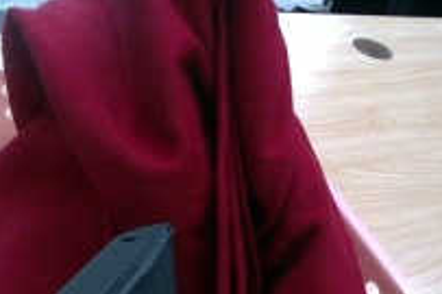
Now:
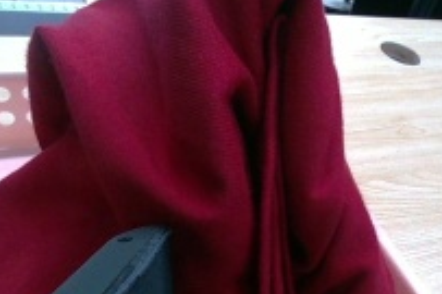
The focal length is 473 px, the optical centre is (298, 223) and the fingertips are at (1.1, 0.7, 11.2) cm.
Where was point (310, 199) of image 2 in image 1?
[263, 157]
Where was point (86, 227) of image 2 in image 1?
[66, 201]
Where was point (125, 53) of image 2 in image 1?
[92, 33]
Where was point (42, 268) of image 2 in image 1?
[26, 244]
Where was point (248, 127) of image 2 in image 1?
[203, 92]
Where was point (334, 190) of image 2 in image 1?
[285, 150]
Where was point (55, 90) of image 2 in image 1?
[29, 69]
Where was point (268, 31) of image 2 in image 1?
[217, 6]
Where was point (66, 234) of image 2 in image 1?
[47, 209]
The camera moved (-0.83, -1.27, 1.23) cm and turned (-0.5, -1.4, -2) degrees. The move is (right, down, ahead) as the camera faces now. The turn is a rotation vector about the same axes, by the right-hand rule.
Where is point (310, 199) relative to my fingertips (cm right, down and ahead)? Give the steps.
Same point in image 1: (263, 157)
Lens distortion: small
With the camera's turn undone = (263, 157) rotated by (0.5, 1.4, 2) degrees = (277, 152)
Parallax in y = 152 - 199 = -47 px
Pixels from centre = 152 - 223 = -71 px
Depth = (focal length × move down - pixels from centre × move ahead) / parallax = (473 × (-1.27) - (-71) × 1.23) / (-47) = (-600.71 - (-87.33)) / (-47) = -513.38 / (-47) = 10.9 cm
Right of the camera = (x - centre x) × depth / focal length = (310 - 298) × 10.9 / 473 = 0.3 cm
Down from the camera = (y - centre y) × depth / focal length = (199 - 223) × 10.9 / 473 = -0.6 cm
Offset = (right, down, depth) - fingertips = (0.3, -0.6, 10.9) - (1.1, 0.7, 11.2) = (-0.8, -1.3, -0.3) cm
Between the fingers? maybe
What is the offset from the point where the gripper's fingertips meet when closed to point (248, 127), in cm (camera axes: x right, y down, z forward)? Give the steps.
Same point in image 1: (203, 92)
Lens distortion: small
With the camera's turn undone = (203, 92) rotated by (0.5, 1.4, 2) degrees = (219, 85)
Parallax in y = 85 - 127 = -42 px
Pixels from centre = 85 - 223 = -138 px
Depth = (focal length × move down - pixels from centre × move ahead) / parallax = (473 × (-1.27) - (-138) × 1.23) / (-42) = (-600.71 - (-169.74)) / (-42) = -430.97 / (-42) = 10.3 cm
Right of the camera = (x - centre x) × depth / focal length = (248 - 298) × 10.3 / 473 = -1.1 cm
Down from the camera = (y - centre y) × depth / focal length = (127 - 223) × 10.3 / 473 = -2.1 cm
Offset = (right, down, depth) - fingertips = (-1.1, -2.1, 10.3) - (1.1, 0.7, 11.2) = (-2.2, -2.8, -0.9) cm
Between the fingers? no
